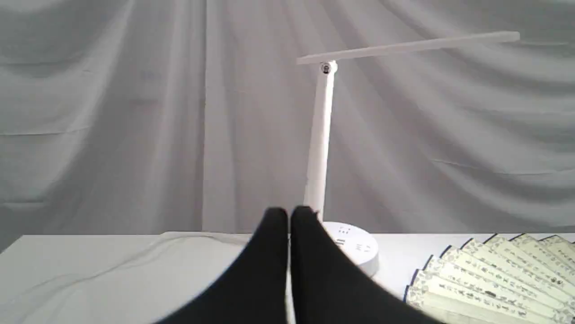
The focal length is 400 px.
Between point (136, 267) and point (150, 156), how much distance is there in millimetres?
857

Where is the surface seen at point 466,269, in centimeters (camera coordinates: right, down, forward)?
(28.3, 20.2, 63.0)

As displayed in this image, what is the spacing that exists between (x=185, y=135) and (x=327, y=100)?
93.5cm

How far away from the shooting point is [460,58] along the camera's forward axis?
1.531 metres

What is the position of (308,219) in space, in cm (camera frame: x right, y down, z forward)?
(0.7, 2.1, 10.4)

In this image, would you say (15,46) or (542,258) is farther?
(15,46)

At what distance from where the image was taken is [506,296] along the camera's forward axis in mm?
568

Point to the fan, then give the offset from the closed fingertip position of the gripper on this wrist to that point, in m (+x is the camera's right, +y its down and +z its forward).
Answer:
(499, 274), offset (0.326, 0.177, 0.496)

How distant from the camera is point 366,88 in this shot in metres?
1.534

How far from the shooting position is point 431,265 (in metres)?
0.639

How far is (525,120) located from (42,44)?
5.888 ft

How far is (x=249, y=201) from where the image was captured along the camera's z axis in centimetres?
149.1

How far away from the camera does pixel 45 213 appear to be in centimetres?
149.2

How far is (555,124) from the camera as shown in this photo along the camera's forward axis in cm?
158.6

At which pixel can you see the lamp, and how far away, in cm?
(319,148), 61.1 cm

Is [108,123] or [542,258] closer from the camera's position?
[542,258]

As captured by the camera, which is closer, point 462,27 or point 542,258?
point 542,258

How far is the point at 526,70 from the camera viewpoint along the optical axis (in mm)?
1547

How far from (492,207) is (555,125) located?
398 mm
